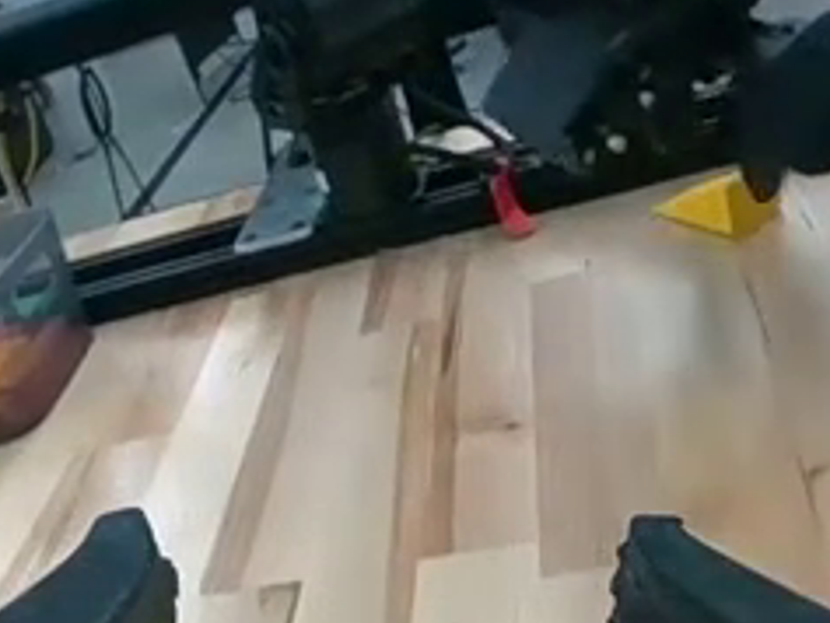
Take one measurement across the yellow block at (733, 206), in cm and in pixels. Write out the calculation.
True span ≈ 4.6 cm
Endpoints: (684, 190), (771, 219)
Apparent span = sqrt((771 - 684)^2 + (219 - 190)^2) = 92 px
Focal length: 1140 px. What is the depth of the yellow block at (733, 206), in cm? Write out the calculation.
Depth = focal length * true span / apparent span = 1140 * 4.6 / 92 = 57.0 cm
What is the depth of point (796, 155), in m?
0.403
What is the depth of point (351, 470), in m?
0.469
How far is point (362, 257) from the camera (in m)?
0.657
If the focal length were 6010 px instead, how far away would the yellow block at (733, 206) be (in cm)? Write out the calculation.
Depth = focal length * true span / apparent span = 6010 * 4.6 / 92 = 300.5 cm
